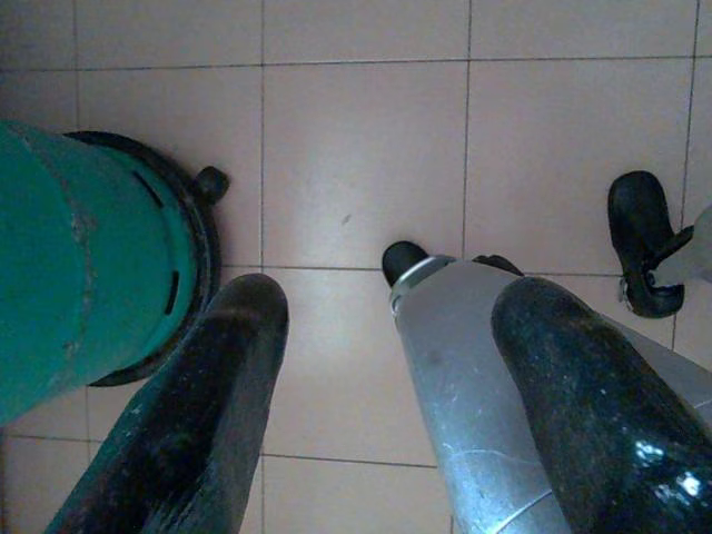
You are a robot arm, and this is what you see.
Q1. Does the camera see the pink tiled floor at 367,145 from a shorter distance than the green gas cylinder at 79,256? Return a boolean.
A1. false

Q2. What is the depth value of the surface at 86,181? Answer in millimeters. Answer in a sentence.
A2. Along the camera's viewing axis, the surface at 86,181 is 405 mm out.

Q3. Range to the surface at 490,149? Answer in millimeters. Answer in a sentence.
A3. In camera coordinates, the surface at 490,149 has a depth of 616 mm.

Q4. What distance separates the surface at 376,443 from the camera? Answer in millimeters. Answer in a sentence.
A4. The distance from the camera to the surface at 376,443 comes out to 684 mm.

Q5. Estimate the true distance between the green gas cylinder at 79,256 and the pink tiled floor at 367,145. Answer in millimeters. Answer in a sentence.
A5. The direct distance between the green gas cylinder at 79,256 and the pink tiled floor at 367,145 works out to 386 mm.

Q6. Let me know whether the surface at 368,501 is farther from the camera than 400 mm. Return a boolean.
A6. true

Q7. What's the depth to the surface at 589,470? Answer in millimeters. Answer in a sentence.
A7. The depth of the surface at 589,470 is 64 mm.

